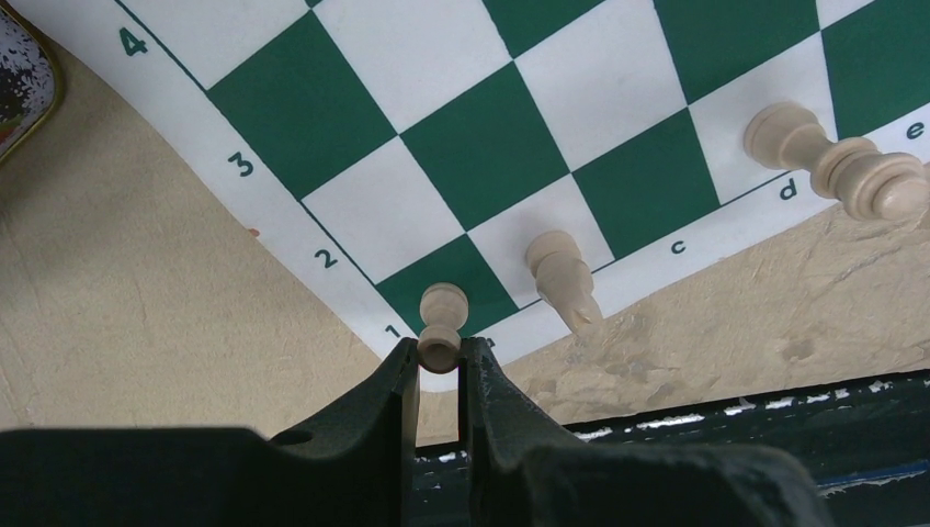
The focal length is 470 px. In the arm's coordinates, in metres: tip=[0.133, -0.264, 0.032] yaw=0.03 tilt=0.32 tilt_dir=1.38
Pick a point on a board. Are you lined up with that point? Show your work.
Board: at (408, 132)
Spot straight below the gripper: (447, 347)
Offset right in the image ≈ -0.009 m
Offset up in the image ≈ 0.062 m
Image right, in the arm's axes = (cos(yaw), sin(yaw)) = (cos(0.03), sin(0.03)) = (1.000, 0.030)
Image up, in the arm's axes = (-sin(yaw), cos(yaw)) = (-0.030, 1.000)
Move = offset right × image right + offset up × image up = -0.009 × (1.000, 0.030) + 0.062 × (-0.030, 1.000) = (-0.011, 0.062) m
Target = tip + move = (0.133, -0.264) + (-0.011, 0.062) = (0.122, -0.202) m
Distance to move = √((-0.011)² + 0.062²) = 0.063 m
Lined up (within 0.02 m)? 0.063 ≥ 0.02, so no
